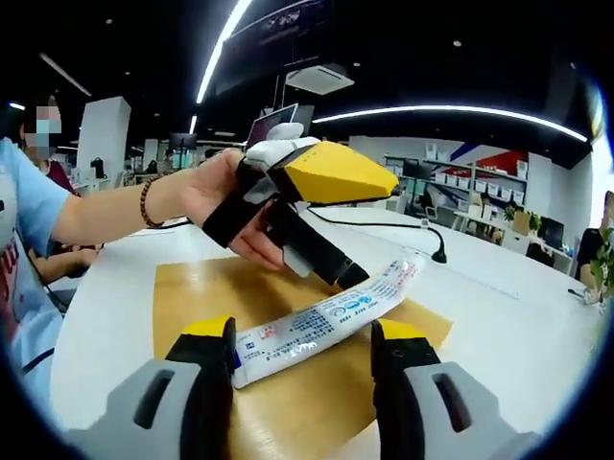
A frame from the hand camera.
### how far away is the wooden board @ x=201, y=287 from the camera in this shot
15.3 centimeters

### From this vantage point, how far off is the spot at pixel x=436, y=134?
397.6 centimeters

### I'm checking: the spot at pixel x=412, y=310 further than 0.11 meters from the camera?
yes

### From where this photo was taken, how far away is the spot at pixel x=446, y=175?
396.7 centimeters

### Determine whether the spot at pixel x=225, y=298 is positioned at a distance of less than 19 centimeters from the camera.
yes

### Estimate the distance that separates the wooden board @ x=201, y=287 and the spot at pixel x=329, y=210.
68.1 centimeters

